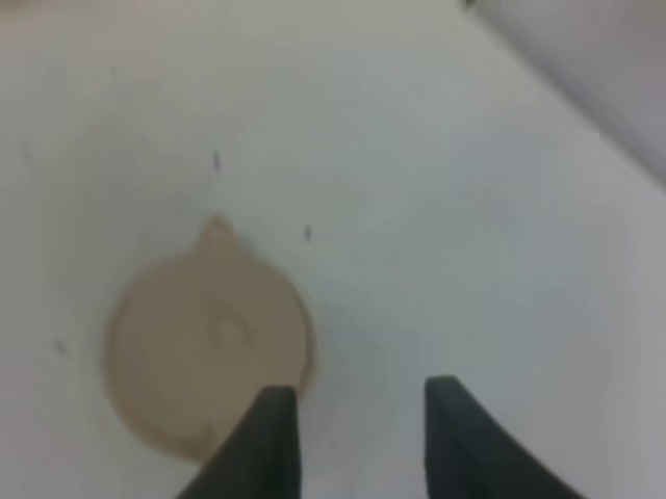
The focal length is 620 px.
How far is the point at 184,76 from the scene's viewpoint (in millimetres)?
379

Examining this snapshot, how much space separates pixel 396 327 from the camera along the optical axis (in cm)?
36.6

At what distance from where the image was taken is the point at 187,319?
0.335 meters

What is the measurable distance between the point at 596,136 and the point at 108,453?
374 millimetres

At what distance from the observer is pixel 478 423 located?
9.7 cm

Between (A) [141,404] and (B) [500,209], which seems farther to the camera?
(B) [500,209]

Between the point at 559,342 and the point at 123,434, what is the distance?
0.259 m

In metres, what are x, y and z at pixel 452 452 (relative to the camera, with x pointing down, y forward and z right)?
(0.031, 0.097, 0.019)

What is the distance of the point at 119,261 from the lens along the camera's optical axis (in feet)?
1.106

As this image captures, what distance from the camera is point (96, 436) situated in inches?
12.15

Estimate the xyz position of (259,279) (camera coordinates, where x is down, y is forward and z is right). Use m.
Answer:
(0.015, 0.353, -0.040)

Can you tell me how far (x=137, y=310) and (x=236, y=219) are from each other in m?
0.075

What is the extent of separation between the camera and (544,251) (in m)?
0.409

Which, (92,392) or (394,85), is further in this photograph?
(394,85)

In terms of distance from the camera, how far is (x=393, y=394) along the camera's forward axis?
35.4cm

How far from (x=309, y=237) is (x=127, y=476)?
15.9 cm

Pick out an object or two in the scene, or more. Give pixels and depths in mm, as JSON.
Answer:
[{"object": "pot", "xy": [207, 338], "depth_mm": 335}]
